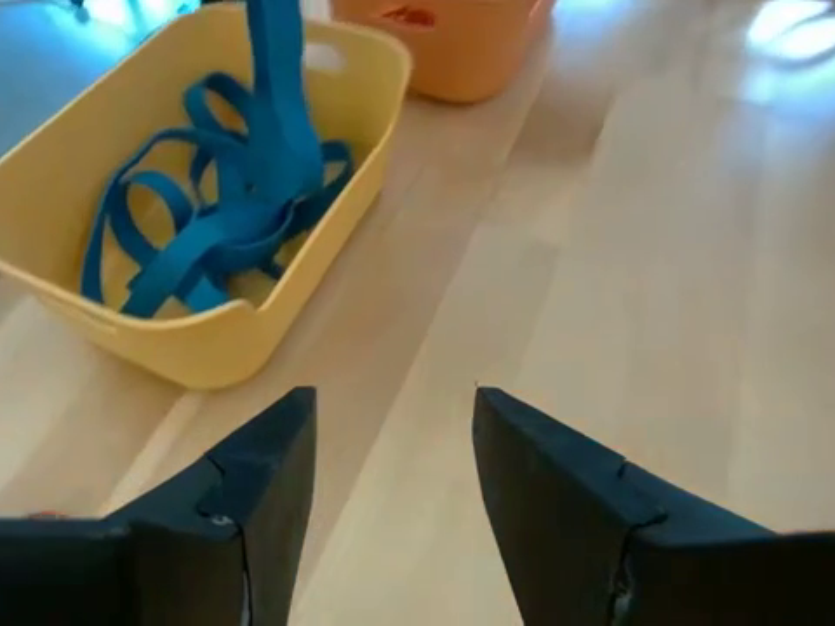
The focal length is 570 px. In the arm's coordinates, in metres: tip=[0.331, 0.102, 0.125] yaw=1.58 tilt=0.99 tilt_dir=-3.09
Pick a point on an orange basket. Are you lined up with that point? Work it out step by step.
Orange basket: pixel (467, 37)
Going straight down, the gripper lands at: (388, 577)
Error right in the image ≈ 0.063 m
Error up in the image ≈ 0.285 m
Image right, in the arm's axes = (cos(yaw), sin(yaw)) = (cos(1.58), sin(1.58)) = (-0.009, 1.000)
Image up, in the arm's axes = (-sin(yaw), cos(yaw)) = (-1.000, -0.009)
Move = error right × image right + error up × image up = 0.063 × (-0.009, 1.000) + 0.285 × (-1.000, -0.009) = (-0.286, 0.060) m
Target = tip + move = (0.331, 0.102) + (-0.286, 0.060) = (0.045, 0.162) m
Length of the move = √((-0.286)² + 0.060²) = 0.292 m
Lined up (within 0.02 m)? 0.292 ≥ 0.02, so no
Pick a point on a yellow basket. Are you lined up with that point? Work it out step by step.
Yellow basket: pixel (30, 200)
Going straight down, the gripper lands at: (388, 577)
Error right in the image ≈ -0.161 m
Error up in the image ≈ 0.152 m
Image right, in the arm's axes = (cos(yaw), sin(yaw)) = (cos(1.58), sin(1.58)) = (-0.009, 1.000)
Image up, in the arm's axes = (-sin(yaw), cos(yaw)) = (-1.000, -0.009)
Move = error right × image right + error up × image up = -0.161 × (-0.009, 1.000) + 0.152 × (-1.000, -0.009) = (-0.151, -0.162) m
Target = tip + move = (0.331, 0.102) + (-0.151, -0.162) = (0.180, -0.060) m
Length of the move = √((-0.151)² + (-0.162)²) = 0.221 m
Lined up (within 0.02 m)? 0.221 ≥ 0.02, so no
